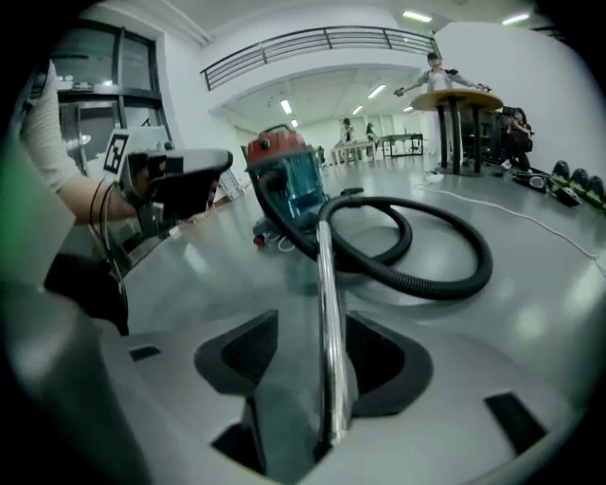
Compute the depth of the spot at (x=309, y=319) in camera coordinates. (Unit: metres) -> The depth is 0.280 m.
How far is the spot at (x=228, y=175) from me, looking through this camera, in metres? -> About 2.833 m from the camera.
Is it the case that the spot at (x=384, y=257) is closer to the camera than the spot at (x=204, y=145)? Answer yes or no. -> Yes
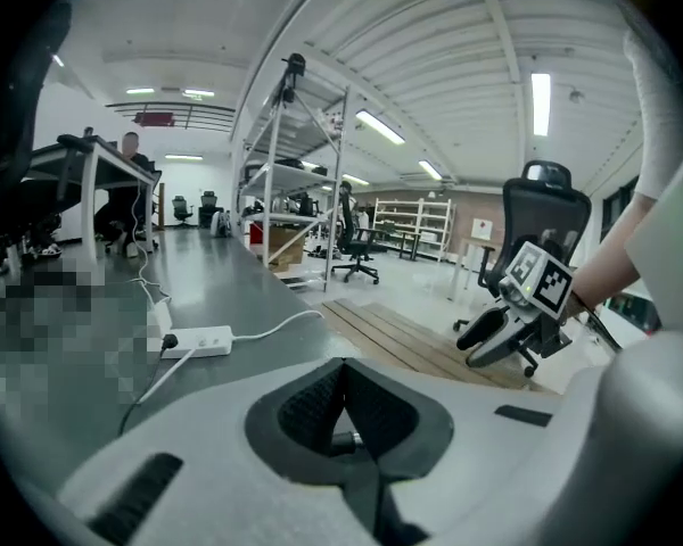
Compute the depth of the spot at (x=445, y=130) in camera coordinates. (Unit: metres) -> The depth is 2.515 m.
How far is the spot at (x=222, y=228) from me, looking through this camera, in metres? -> About 2.390 m from the camera.
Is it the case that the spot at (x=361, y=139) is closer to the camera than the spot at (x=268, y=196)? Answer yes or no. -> No
